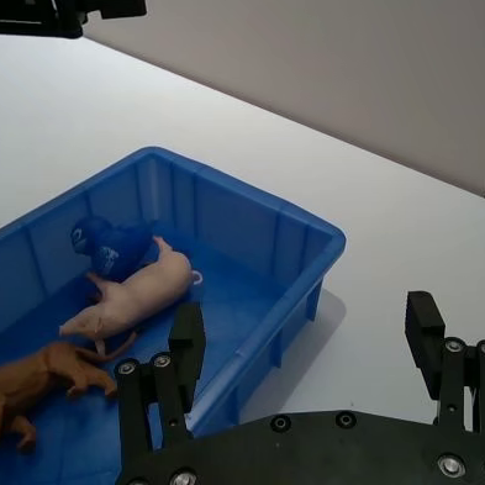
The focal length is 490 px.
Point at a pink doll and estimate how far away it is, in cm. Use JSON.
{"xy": [132, 299], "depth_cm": 31.9}
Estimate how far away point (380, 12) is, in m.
0.484
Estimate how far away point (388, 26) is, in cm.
48.6
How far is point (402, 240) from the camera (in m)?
0.437
